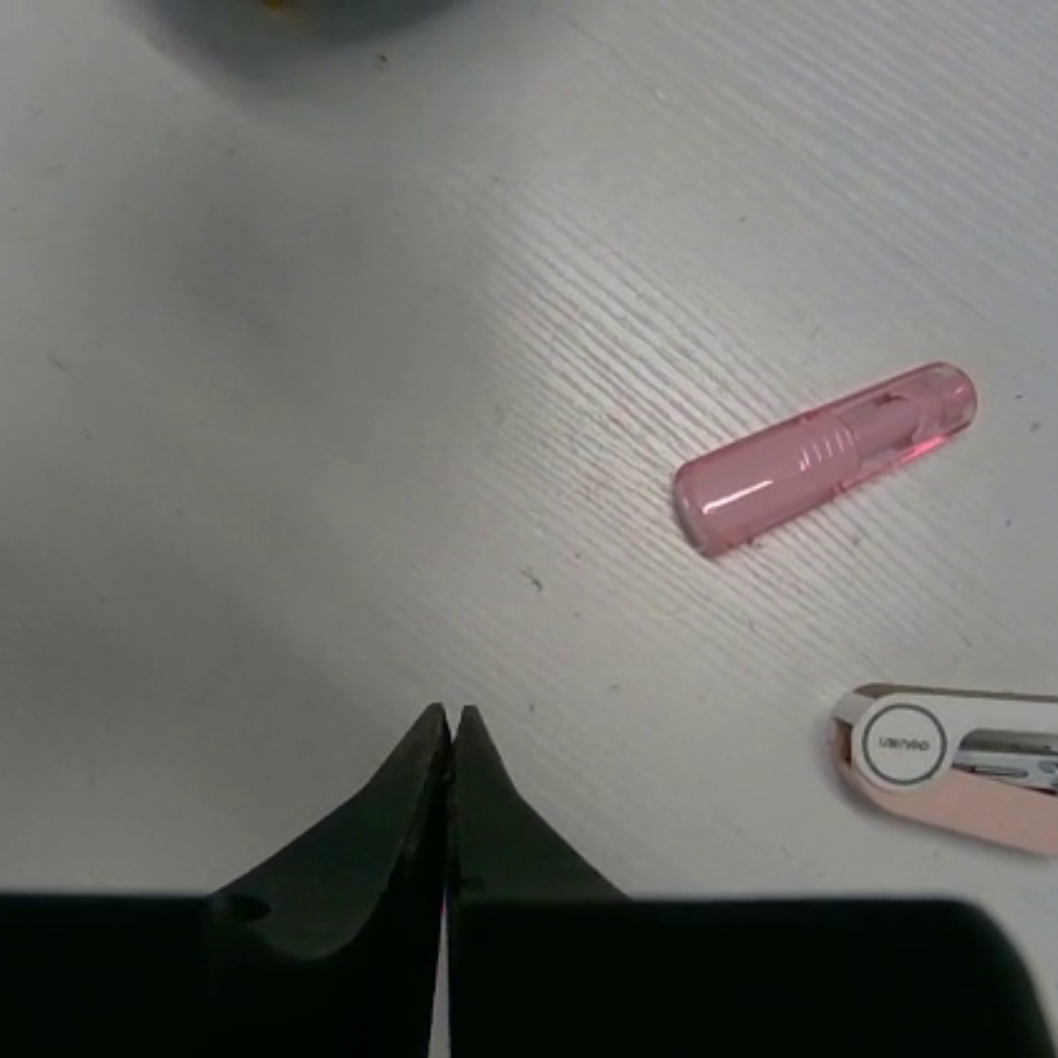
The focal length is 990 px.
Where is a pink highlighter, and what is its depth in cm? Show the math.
Position in the image: (734, 492)
Edges: (682, 518), (973, 386)
Size in pixels = √((973 − 682)² + (518 − 386)²) = 320 px
Physical size ≈ 8.7 cm
Depth = focal length × physical size ÷ size in pixels = 990 × 8.7 ÷ 320 = 26.9 cm
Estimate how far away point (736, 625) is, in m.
0.281
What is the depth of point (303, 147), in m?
0.296
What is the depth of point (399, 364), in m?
0.292
